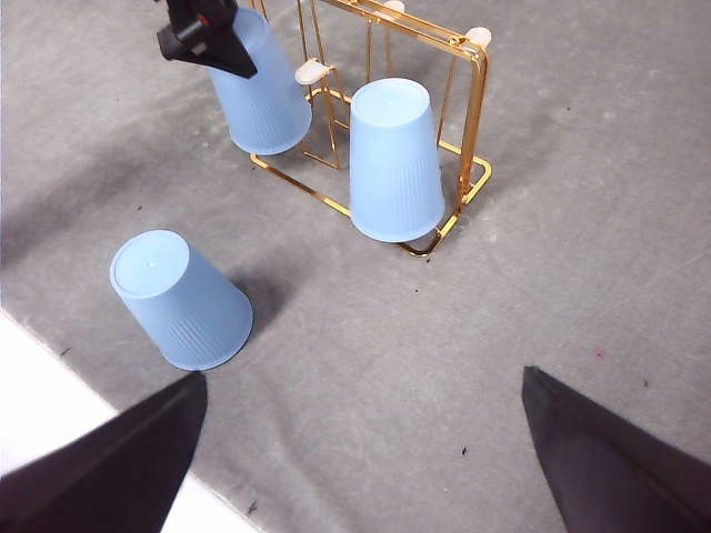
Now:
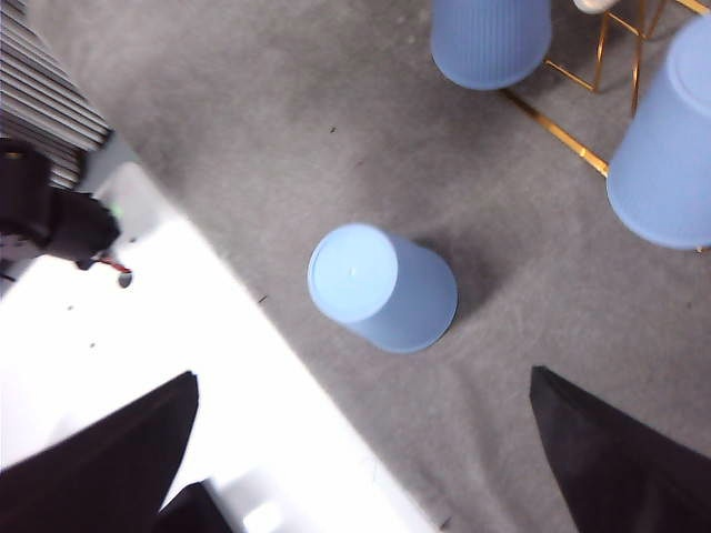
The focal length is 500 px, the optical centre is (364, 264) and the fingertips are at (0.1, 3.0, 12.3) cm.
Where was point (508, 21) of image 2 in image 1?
[272, 101]
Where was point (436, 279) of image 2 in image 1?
[232, 294]
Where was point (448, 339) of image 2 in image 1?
[247, 349]
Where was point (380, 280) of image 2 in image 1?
[175, 264]
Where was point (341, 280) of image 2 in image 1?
[141, 269]
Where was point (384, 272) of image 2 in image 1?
[179, 258]
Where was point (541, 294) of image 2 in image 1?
[317, 302]
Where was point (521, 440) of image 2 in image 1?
[312, 414]
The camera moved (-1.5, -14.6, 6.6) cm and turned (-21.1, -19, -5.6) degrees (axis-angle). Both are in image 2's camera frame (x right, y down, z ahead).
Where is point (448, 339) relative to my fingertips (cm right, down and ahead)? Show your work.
Same point in image 1: (247, 349)
Lens distortion: small
Corrected for the turn = (247, 349) rotated by (21.1, 19, 5.6) degrees = (418, 158)
Parallax in y = 158 - 339 = -181 px
Pixels from centre = 158 - 264 = -106 px
Depth = (focal length * move down - pixels from centre * move ahead) / parallax = (500 * (-14.6) - (-106) * 6.6) / (-181) = (-7300 - (-699.6)) / (-181) = -6600.4 / (-181) = 36.5 cm
Right of the camera = (x - centre x) * depth / focal length = (448 - 364) * 36.5 / 500 = 6.1 cm
Down from the camera = (y - centre y) * depth / focal length = (339 - 264) * 36.5 / 500 = 5.5 cm
Offset = (right, down, depth) - fingertips = (6.1, 5.5, 36.5) - (0.1, 3.0, 12.3) = (6.0, 2.5, 24.2) cm
Between the fingers? no
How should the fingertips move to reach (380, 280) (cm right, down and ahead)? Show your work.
Same point in image 1: (175, 264)
Lens distortion: small
Corrected for the turn = (175, 264) rotated by (21.1, 19, 5.6) degrees = (354, 65)
Parallax in y = 65 - 280 = -215 px
Pixels from centre = 65 - 264 = -199 px
Depth = (focal length * move down - pixels from centre * move ahead) / parallax = (500 * (-14.6) - (-199) * 6.6) / (-215) = (-7300 - (-1313.4)) / (-215) = -5986.6 / (-215) = 27.8 cm
Right of the camera = (x - centre x) * depth / focal length = (380 - 364) * 27.8 / 500 = 0.9 cm
Down from the camera = (y - centre y) * depth / focal length = (280 - 264) * 27.8 / 500 = 0.9 cm
Offset = (right, down, depth) - fingertips = (0.9, 0.9, 27.8) - (0.1, 3.0, 12.3) = (0.8, -2.1, 15.5) cm
Between the fingers? no
